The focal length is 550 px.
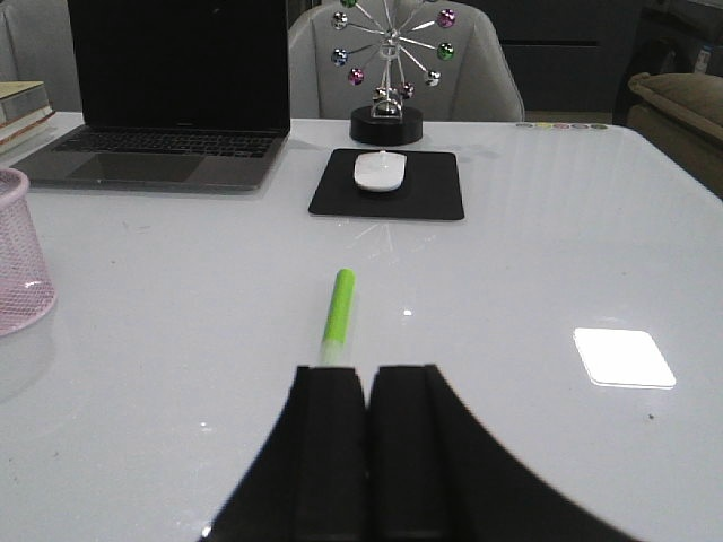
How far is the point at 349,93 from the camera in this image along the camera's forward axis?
3.344ft

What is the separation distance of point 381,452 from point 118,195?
59.6cm

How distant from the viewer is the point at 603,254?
509 mm

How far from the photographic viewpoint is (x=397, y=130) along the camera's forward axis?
0.77 metres

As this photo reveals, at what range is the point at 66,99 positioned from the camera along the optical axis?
1.17 m

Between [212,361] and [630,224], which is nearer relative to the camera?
[212,361]

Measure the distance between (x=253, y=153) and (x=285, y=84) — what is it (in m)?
0.13

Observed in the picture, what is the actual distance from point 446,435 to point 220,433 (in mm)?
264

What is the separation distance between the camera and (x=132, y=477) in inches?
11.74

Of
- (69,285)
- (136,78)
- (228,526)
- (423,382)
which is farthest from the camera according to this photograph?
(136,78)

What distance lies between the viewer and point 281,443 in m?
0.09

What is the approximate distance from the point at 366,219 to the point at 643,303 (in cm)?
26.1

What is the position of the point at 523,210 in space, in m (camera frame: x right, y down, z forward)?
(0.175, -0.050, 0.590)

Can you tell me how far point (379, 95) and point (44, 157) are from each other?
0.44m

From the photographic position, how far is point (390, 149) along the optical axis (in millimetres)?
765

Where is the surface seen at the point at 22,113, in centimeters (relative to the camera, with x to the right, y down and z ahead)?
(-45.1, -19.4, 75.3)

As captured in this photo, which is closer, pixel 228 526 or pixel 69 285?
pixel 228 526

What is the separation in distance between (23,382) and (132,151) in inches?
16.37

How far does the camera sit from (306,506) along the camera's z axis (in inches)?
3.05

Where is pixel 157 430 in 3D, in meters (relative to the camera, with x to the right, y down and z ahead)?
(-0.117, 0.101, 0.326)

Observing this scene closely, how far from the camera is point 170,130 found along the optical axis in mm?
790

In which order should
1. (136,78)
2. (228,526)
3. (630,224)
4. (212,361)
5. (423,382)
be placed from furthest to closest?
(136,78)
(630,224)
(212,361)
(423,382)
(228,526)

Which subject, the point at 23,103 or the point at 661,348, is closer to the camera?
the point at 661,348
